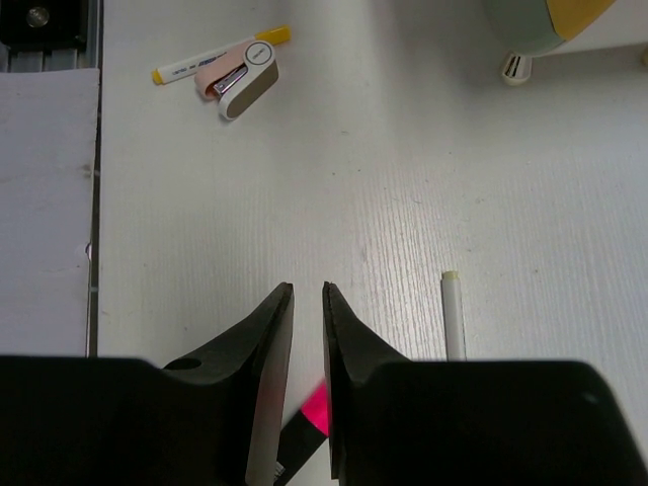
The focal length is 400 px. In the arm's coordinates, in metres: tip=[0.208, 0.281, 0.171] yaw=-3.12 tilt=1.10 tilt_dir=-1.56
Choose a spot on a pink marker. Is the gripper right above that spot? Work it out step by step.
Pink marker: pixel (305, 432)
Spot straight below the gripper: (313, 314)
Offset right in the picture ≈ -0.004 m
Offset up in the picture ≈ -0.083 m
Picture right, in the arm's axes = (cos(yaw), sin(yaw)) = (cos(-3.12), sin(-3.12)) = (-1.000, -0.022)
Picture up, in the arm's axes = (-sin(yaw), cos(yaw)) = (0.022, -1.000)
Move = offset right × picture right + offset up × picture up = -0.004 × (-1.000, -0.022) + (-0.083) × (0.022, -1.000) = (0.002, 0.083) m
New position = tip + move = (0.208, 0.281) + (0.002, 0.083) = (0.210, 0.364) m
Distance to move = √(0.002² + 0.083²) = 0.083 m
Lined up (within 0.02 m)? 0.083 ≥ 0.02, so no
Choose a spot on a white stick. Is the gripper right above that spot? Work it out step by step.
White stick: pixel (451, 286)
Spot straight below the gripper: (313, 314)
Offset right in the picture ≈ 0.106 m
Offset up in the picture ≈ 0.022 m
Picture right, in the arm's axes = (cos(yaw), sin(yaw)) = (cos(-3.12), sin(-3.12)) = (-1.000, -0.022)
Picture up, in the arm's axes = (-sin(yaw), cos(yaw)) = (0.022, -1.000)
Move = offset right × picture right + offset up × picture up = 0.106 × (-1.000, -0.022) + 0.022 × (0.022, -1.000) = (-0.106, -0.024) m
New position = tip + move = (0.208, 0.281) + (-0.106, -0.024) = (0.102, 0.257) m
Distance to move = √((-0.106)² + (-0.024)²) = 0.109 m
Lined up (within 0.02 m)? 0.109 ≥ 0.02, so no
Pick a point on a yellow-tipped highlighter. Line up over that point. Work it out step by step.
Yellow-tipped highlighter: pixel (275, 35)
Spot straight below the gripper: (313, 314)
Offset right in the picture ≈ -0.035 m
Offset up in the picture ≈ 0.236 m
Picture right, in the arm's axes = (cos(yaw), sin(yaw)) = (cos(-3.12), sin(-3.12)) = (-1.000, -0.022)
Picture up, in the arm's axes = (-sin(yaw), cos(yaw)) = (0.022, -1.000)
Move = offset right × picture right + offset up × picture up = -0.035 × (-1.000, -0.022) + 0.236 × (0.022, -1.000) = (0.040, -0.235) m
New position = tip + move = (0.208, 0.281) + (0.040, -0.235) = (0.248, 0.046) m
Distance to move = √(0.040² + (-0.235)²) = 0.238 m
Lined up before moving (within 0.02 m)? 0.238 ≥ 0.02, so no
